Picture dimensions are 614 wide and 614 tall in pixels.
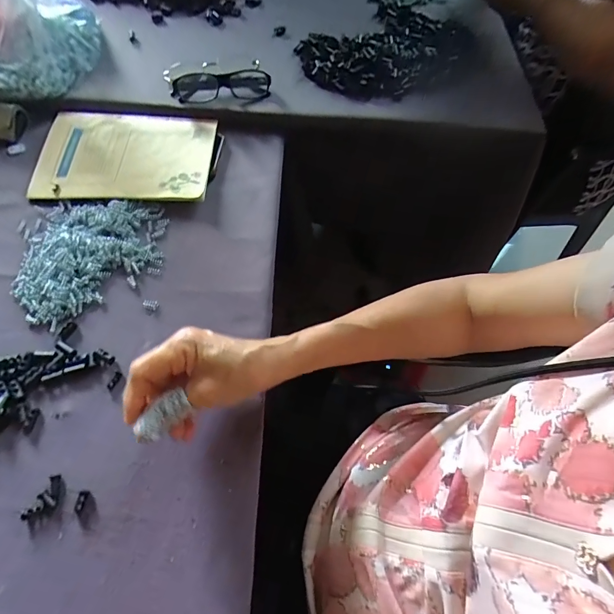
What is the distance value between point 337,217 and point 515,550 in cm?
60.6

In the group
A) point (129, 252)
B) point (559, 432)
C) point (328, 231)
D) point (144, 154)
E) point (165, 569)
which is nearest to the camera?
point (559, 432)

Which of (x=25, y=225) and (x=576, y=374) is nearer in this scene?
(x=576, y=374)

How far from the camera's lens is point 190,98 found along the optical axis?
19.49 inches

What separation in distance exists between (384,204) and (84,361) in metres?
0.518

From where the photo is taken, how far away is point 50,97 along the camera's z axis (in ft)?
1.612

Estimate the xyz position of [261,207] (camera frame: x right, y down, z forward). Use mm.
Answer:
(-55, -120, 437)

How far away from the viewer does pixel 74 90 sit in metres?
0.508

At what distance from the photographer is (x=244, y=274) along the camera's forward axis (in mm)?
390

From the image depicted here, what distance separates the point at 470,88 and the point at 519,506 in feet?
2.132

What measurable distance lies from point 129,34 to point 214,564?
2.369ft

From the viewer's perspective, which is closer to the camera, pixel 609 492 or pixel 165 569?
pixel 609 492

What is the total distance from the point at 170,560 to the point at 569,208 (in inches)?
32.48

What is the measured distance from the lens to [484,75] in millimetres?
600

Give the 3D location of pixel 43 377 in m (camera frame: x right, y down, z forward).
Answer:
(-0.239, 0.064, 0.330)

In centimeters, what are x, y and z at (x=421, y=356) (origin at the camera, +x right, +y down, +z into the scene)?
(11.3, 4.8, 35.9)

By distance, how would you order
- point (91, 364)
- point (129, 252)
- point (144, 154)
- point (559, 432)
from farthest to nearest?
point (144, 154) → point (129, 252) → point (91, 364) → point (559, 432)

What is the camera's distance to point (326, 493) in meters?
0.367

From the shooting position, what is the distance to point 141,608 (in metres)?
0.262

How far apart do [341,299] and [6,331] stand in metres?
0.660

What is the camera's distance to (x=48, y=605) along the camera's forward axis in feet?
0.852

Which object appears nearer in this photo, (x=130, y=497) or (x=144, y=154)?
(x=130, y=497)

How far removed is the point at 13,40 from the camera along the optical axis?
1.565ft
